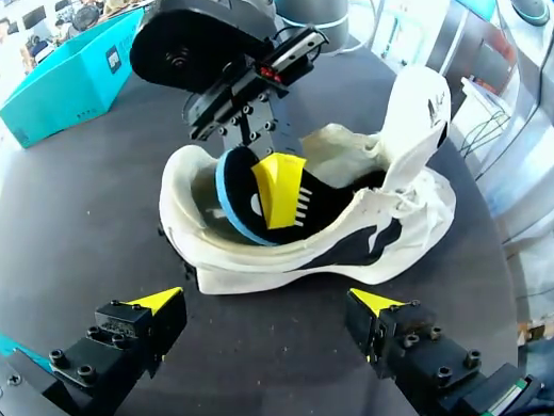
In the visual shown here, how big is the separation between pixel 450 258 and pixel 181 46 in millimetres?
337

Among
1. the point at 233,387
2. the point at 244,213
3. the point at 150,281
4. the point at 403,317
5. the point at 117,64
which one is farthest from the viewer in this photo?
the point at 117,64

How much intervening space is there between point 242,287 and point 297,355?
0.079m

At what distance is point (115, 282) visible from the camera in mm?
177

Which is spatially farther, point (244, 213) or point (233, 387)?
point (233, 387)

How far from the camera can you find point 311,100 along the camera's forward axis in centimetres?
32.9

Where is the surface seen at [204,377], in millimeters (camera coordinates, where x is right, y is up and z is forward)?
(-61, -146, 147)

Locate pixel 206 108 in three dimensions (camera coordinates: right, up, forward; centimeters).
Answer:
(-5.0, 7.1, 14.3)

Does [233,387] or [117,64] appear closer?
[233,387]

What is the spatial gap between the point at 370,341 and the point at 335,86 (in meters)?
0.402

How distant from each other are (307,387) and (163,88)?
483 millimetres

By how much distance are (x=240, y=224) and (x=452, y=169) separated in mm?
368

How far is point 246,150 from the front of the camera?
0.406 ft

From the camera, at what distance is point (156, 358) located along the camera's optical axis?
6.4 cm

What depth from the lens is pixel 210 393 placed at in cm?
14.0

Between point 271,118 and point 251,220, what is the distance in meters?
0.056

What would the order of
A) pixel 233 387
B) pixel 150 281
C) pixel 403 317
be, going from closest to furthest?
pixel 403 317 → pixel 233 387 → pixel 150 281

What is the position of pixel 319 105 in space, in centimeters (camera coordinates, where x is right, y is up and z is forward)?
(6.8, 16.1, 32.5)

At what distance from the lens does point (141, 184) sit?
0.234 meters

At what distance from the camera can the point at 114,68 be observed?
0.973 feet

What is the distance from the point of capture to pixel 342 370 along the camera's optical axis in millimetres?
158

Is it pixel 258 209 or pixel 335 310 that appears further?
pixel 335 310

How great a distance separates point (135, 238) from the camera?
20.2cm
